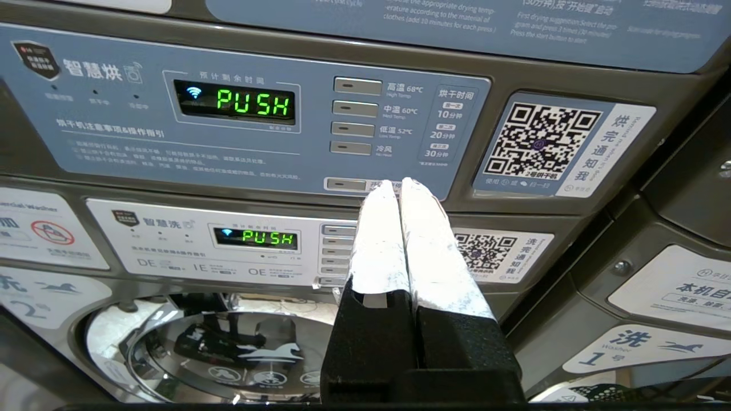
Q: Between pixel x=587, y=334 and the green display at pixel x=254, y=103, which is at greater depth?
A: Pixel x=587, y=334 is deeper.
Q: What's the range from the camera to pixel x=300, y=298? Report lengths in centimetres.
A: Depth: 39.8 centimetres.
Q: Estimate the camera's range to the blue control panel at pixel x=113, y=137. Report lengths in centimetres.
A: 23.4 centimetres or so.
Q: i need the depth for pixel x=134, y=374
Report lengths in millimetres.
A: Its depth is about 570 millimetres.
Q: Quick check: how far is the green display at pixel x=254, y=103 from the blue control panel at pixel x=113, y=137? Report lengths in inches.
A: It's about 3.9 inches.
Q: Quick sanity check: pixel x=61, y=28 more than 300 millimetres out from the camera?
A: no
